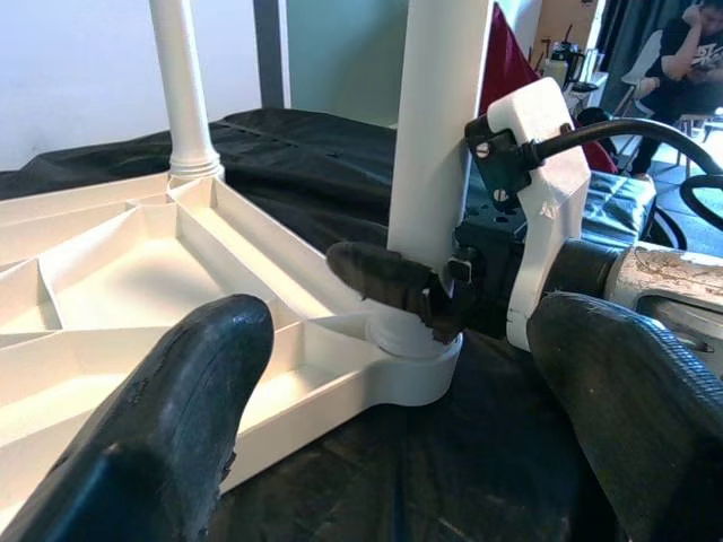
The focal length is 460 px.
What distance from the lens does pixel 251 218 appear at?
15.14 inches

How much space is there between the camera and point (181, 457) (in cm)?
6.1

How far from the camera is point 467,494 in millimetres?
205

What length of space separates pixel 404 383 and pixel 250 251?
0.631 ft

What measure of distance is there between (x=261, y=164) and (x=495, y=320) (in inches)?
14.90

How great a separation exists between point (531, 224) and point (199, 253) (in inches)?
10.18

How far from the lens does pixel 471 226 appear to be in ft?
0.676

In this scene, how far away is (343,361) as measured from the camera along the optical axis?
252 millimetres

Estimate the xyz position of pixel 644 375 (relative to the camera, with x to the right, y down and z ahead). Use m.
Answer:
(0.042, 0.015, 0.069)

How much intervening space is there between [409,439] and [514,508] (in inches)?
2.17

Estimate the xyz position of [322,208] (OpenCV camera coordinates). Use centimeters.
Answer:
(-4.4, -6.6, 45.1)

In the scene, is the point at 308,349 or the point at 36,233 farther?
the point at 36,233

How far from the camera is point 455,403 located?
0.815 ft

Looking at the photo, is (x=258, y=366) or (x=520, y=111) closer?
(x=258, y=366)

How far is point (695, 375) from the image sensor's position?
65 millimetres

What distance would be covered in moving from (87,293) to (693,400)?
0.348m

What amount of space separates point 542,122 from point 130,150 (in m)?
0.537

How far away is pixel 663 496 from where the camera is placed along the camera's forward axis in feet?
0.212

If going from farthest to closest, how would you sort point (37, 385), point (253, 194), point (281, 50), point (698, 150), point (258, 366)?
1. point (281, 50)
2. point (253, 194)
3. point (37, 385)
4. point (698, 150)
5. point (258, 366)

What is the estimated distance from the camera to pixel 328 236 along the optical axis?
1.337ft

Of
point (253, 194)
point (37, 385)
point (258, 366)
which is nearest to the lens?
point (258, 366)

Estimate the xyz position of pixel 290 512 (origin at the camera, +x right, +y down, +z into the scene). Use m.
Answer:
(-0.032, 0.100, 0.193)

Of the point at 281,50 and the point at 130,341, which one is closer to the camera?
the point at 130,341
